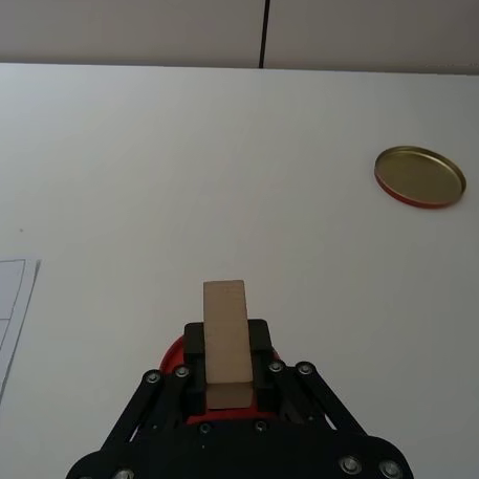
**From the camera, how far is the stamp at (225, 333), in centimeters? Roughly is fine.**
Approximately 16 cm.

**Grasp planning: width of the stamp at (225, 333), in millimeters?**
Looks like 18 mm.

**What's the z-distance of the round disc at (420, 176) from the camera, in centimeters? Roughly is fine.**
I'd estimate 32 cm.

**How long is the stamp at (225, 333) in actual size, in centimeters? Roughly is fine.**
That's around 5 cm.

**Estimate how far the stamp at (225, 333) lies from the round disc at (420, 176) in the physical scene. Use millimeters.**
Around 238 mm, point to point.

